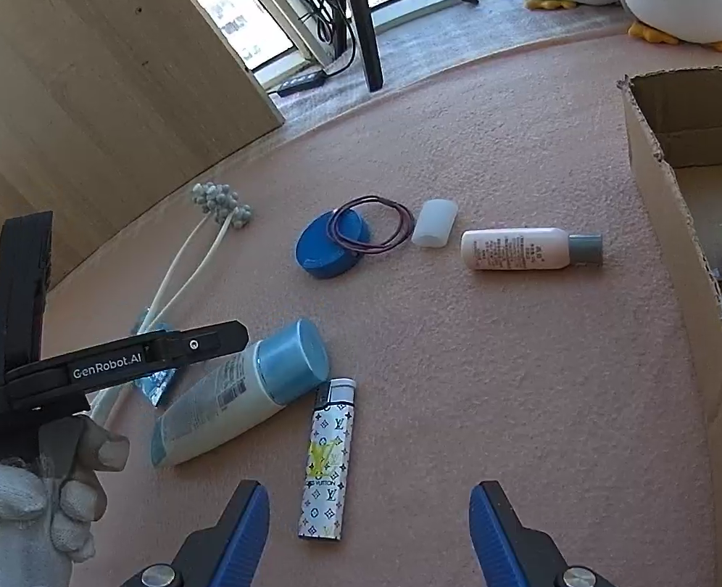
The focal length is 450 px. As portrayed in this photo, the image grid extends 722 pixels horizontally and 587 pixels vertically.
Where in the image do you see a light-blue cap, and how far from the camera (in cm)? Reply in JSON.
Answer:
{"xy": [292, 360], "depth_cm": 22.4}

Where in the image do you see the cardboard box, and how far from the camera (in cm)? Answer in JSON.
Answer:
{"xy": [669, 248], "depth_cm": 16.6}

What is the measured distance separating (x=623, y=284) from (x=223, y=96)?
0.424 metres

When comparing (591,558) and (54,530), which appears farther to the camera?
(54,530)

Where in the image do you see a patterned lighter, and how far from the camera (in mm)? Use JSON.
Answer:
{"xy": [328, 458], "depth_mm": 205}

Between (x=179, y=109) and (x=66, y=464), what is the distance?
393 millimetres

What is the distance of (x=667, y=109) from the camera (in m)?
0.177

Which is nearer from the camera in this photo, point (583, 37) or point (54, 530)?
point (54, 530)

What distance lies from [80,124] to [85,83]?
56mm

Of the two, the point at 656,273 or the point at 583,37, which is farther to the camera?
the point at 583,37

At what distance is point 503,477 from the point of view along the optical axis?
0.170 metres

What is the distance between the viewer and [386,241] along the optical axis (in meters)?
0.281

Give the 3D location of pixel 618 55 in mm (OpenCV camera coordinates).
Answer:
(201, -203, 281)

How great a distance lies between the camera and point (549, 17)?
0.361 m

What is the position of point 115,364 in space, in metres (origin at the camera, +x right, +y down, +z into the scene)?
(-0.114, 0.029, 0.183)

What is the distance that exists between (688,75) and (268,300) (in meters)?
0.292

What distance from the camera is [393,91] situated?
0.384 metres

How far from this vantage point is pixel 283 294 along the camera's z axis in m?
0.302

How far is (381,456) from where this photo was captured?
7.98 inches

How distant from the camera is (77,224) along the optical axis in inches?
21.83
